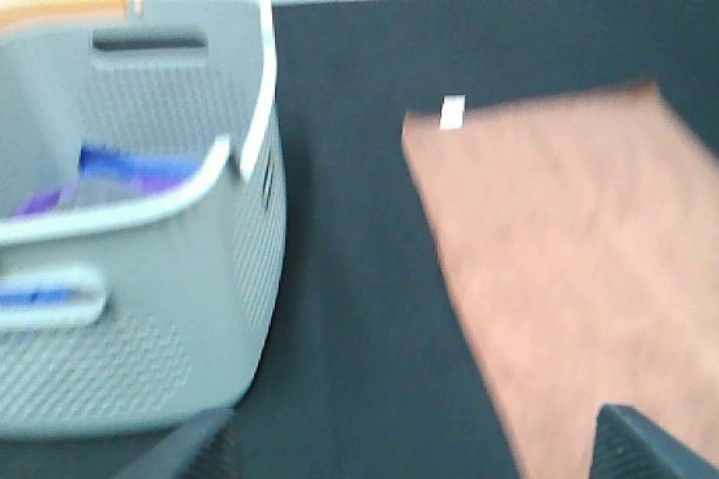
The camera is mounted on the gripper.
If you faced the camera, which of your ears, right or left, would be farther from the basket at x=197, y=313?
left
After mirroring the image left-to-right, is the towel at x=625, y=285 on the right or left side?
left
